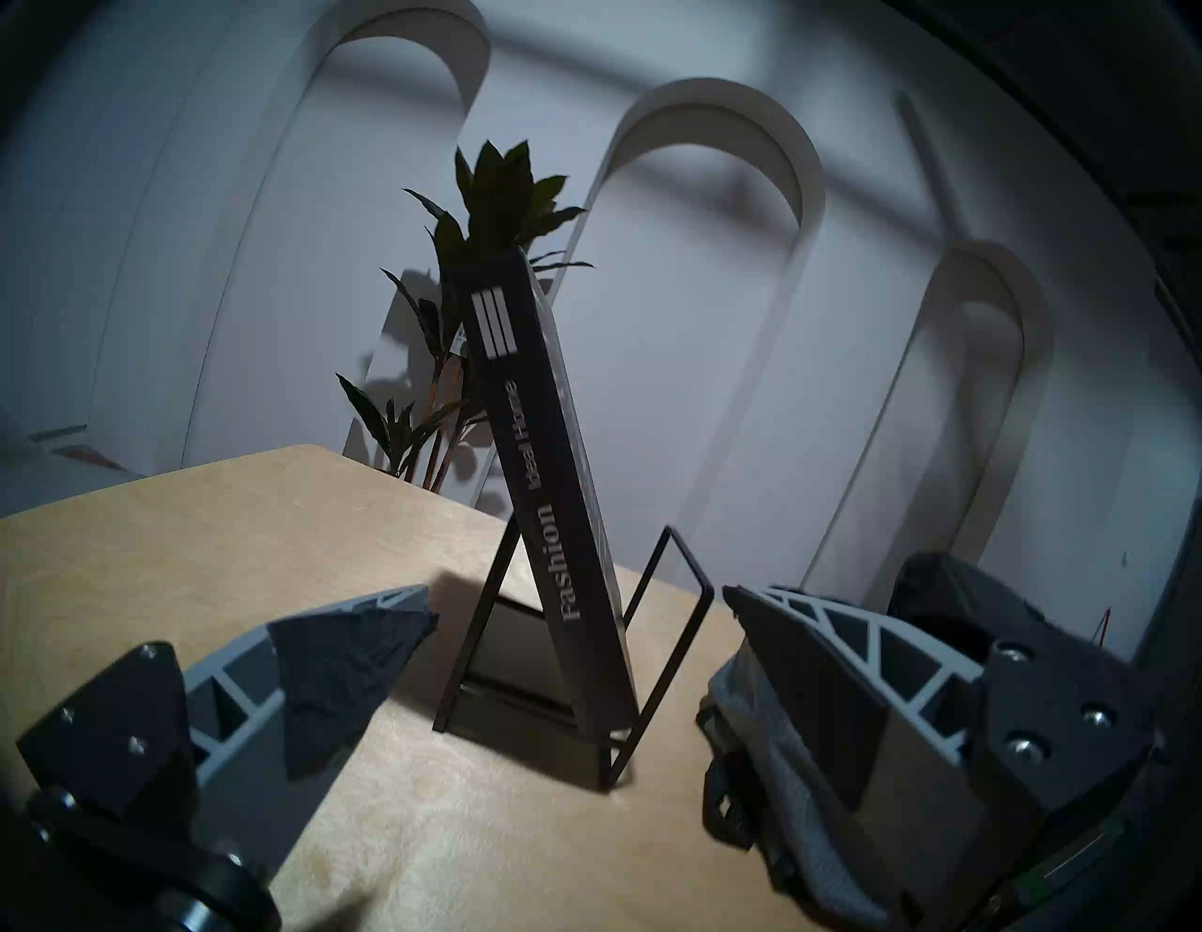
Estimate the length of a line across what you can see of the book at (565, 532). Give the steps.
True size ≈ 24.7 cm
Endpoints: (489, 257), (620, 729)
Size in pixels = √((620 - 489)² + (729 - 257)²) = 490 px
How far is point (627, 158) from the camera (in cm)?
164.0
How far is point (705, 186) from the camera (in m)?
1.664
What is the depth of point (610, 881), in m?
0.195
